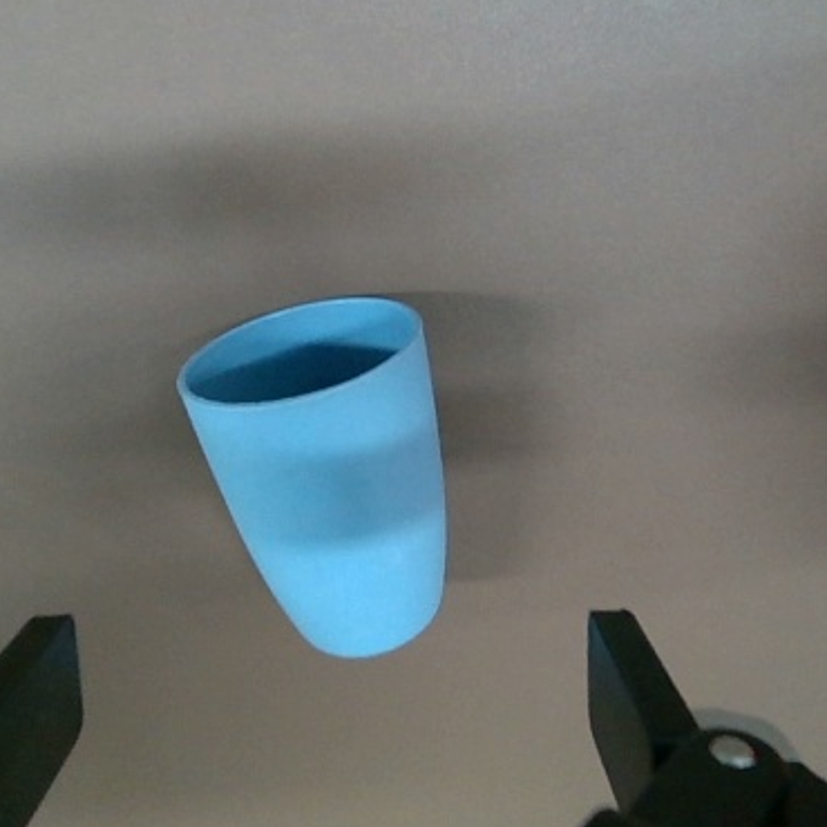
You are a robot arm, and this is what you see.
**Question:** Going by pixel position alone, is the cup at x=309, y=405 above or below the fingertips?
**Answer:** Above

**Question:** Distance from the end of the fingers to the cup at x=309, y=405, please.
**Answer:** Roughly 0.096 metres

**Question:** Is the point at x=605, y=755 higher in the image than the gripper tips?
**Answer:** No

